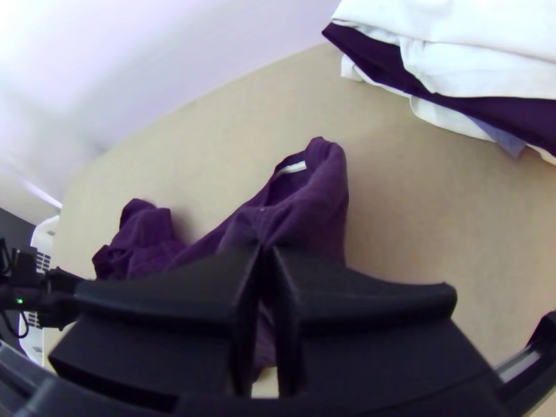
Along the camera's viewing axis, pixel (408,244) is 229 mm out.
Along the camera's viewing axis, the collar at (292,167) is 288 mm out.
Along the camera's viewing axis, pixel (96,58) is 422 mm out.
Along the camera's viewing axis, pixel (469,45) is 152 mm out.
